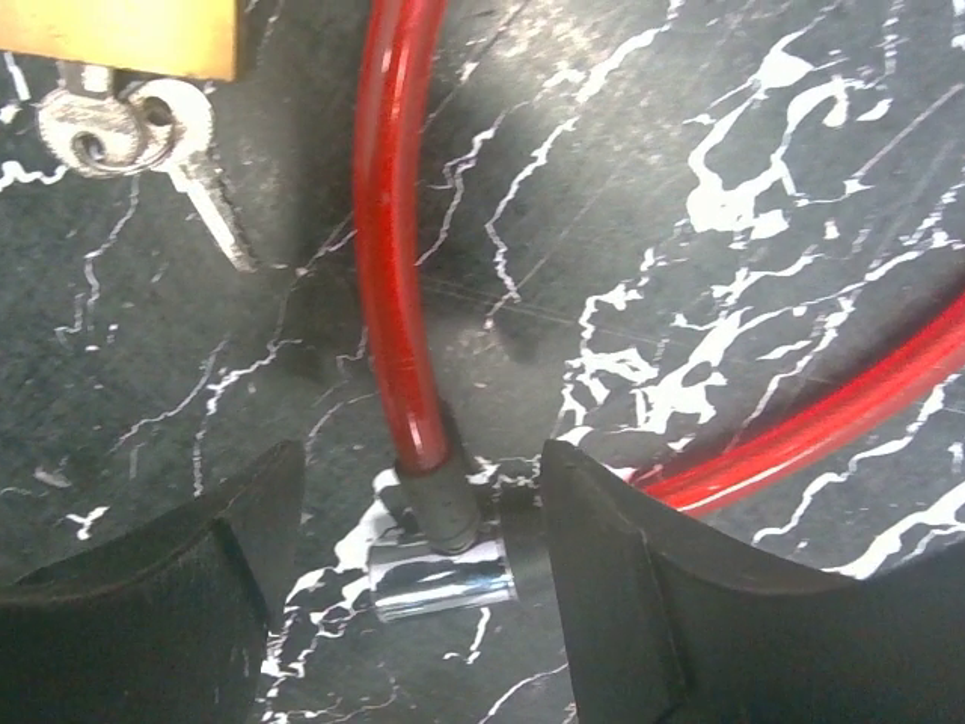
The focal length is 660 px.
Is the brass padlock seen at column 151, row 36 less than 19 cm from the gripper's fingertips?
(A) No
(B) Yes
Answer:
(B)
Horizontal alignment with the small key seen at column 174, row 106 requires moving which way, left or right?
(A) left
(B) right
Answer:
(A)
Report the depth value at the small key seen at column 174, row 106.
(A) 7.7 cm
(B) 13.6 cm
Answer:
(B)
